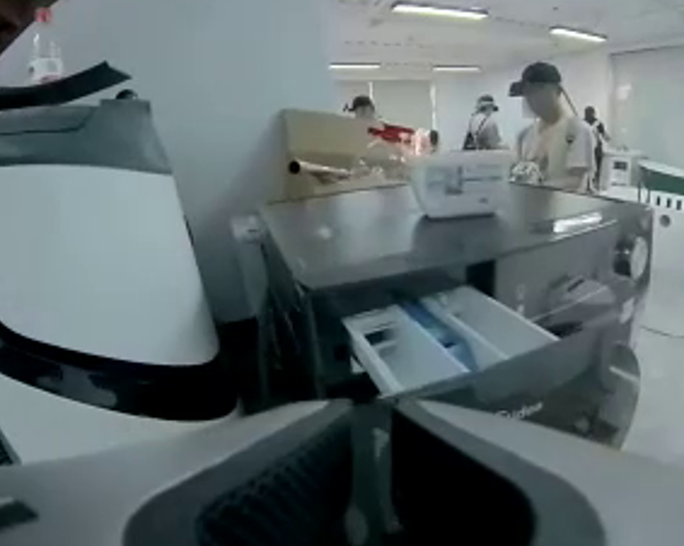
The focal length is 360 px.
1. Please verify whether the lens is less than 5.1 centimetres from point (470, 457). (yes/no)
no
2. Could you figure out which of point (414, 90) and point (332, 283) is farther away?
point (414, 90)
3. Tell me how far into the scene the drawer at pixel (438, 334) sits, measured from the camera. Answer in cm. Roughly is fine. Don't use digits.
thirty-five centimetres
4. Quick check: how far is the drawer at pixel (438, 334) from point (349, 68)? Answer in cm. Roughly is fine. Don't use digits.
four hundred eighty-six centimetres
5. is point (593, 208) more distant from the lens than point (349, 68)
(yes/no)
no
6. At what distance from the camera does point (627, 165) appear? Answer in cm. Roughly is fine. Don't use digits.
three hundred forty-nine centimetres
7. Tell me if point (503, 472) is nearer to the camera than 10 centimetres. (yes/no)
yes
